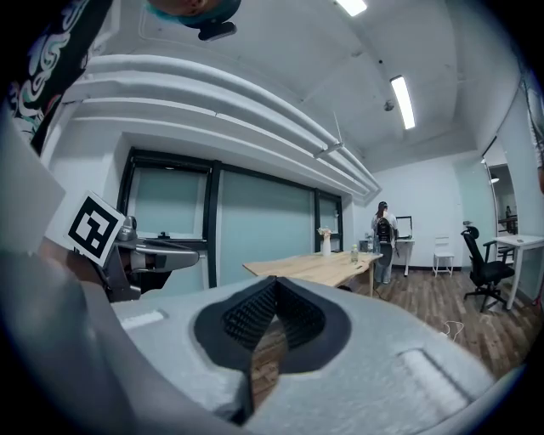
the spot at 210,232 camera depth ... 125.2 cm
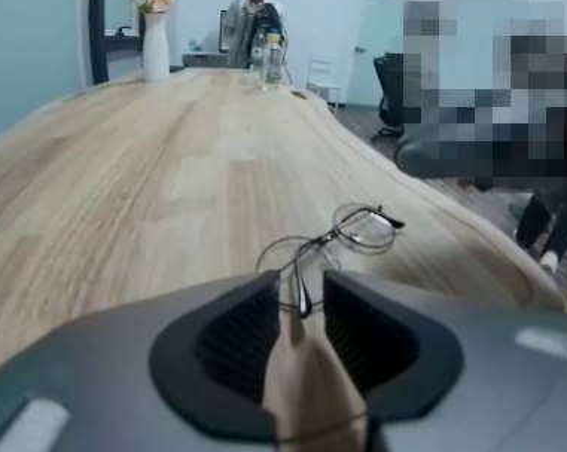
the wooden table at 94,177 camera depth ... 20.4 cm
